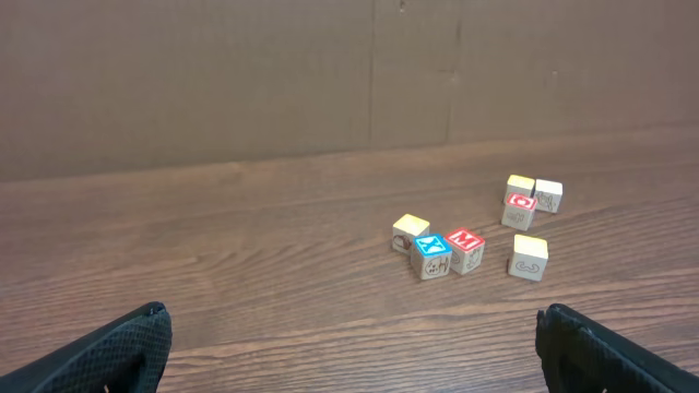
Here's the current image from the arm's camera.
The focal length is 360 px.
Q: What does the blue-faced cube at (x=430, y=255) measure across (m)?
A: roughly 0.038 m
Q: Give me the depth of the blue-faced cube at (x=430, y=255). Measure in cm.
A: roughly 33.6 cm
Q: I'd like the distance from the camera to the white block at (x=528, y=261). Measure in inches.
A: roughly 13.3 in
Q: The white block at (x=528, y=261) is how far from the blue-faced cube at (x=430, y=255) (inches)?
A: roughly 3.7 in
